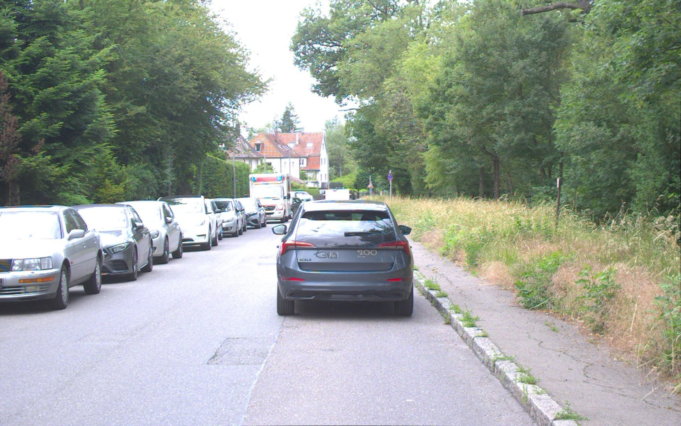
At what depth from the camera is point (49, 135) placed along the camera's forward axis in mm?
30154

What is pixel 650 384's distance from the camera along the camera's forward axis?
9.31 metres

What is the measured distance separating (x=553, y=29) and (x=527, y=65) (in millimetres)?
1735

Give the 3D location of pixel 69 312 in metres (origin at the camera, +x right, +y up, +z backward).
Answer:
(-3.59, -1.38, -16.23)

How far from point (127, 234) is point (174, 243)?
547 centimetres

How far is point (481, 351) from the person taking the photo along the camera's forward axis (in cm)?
1202

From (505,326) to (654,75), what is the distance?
10921 millimetres

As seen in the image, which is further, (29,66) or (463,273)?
(29,66)

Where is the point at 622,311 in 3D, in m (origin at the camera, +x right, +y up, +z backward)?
(2.78, -0.99, -11.88)

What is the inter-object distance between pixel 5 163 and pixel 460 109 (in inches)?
1030

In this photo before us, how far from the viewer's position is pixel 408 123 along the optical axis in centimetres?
7629

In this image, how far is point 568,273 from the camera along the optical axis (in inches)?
592

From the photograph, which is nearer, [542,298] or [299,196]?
[542,298]

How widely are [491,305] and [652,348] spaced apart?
633 cm

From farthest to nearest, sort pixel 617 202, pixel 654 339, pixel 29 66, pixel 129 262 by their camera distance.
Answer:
pixel 617 202
pixel 29 66
pixel 129 262
pixel 654 339

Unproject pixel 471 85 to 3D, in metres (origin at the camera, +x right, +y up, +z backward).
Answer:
(4.79, 4.38, -43.55)

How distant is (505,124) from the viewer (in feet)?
139

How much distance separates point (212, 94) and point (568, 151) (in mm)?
14039

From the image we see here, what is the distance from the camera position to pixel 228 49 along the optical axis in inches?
1834

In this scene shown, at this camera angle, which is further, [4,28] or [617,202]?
[617,202]

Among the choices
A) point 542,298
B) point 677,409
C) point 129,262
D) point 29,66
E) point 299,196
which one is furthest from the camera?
point 299,196

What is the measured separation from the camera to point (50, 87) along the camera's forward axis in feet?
99.0

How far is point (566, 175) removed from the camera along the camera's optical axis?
42.6m
